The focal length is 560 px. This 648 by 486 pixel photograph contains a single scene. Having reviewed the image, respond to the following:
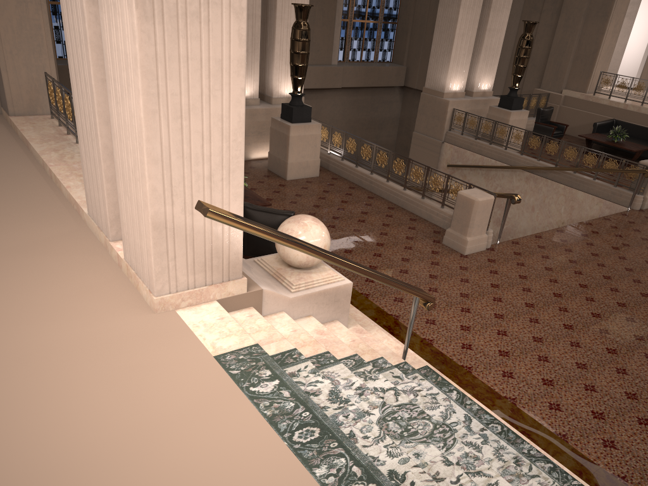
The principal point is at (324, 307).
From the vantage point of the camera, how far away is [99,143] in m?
4.30

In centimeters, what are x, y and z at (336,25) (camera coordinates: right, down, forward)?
(41, -932, 1847)

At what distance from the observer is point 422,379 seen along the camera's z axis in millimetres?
4758

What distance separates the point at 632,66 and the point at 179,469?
20330 millimetres

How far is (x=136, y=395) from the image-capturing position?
326 cm

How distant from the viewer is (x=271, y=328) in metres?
4.27

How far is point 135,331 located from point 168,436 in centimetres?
109

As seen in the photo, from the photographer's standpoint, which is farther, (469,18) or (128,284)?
(469,18)

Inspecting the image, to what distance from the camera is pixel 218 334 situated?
389 cm

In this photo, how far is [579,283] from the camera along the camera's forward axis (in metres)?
7.41

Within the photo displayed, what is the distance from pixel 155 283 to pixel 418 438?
2.09 metres

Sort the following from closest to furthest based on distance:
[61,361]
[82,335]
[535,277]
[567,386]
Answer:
[61,361], [82,335], [567,386], [535,277]

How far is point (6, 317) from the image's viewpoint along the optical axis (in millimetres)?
3832

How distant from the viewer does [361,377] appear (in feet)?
13.9

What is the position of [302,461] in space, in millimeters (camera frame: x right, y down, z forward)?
(-115, 811, 2937)

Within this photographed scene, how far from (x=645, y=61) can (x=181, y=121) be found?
19.3 metres

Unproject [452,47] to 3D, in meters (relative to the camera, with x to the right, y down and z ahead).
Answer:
(2.97, -6.03, 12.94)

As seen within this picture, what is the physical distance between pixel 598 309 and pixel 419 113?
890 cm

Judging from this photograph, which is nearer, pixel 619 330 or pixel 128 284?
pixel 128 284

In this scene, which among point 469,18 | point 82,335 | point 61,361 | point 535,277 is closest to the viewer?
point 61,361

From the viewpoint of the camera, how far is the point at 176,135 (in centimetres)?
354

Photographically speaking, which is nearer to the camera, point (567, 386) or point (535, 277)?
point (567, 386)

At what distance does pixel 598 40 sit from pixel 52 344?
16314mm
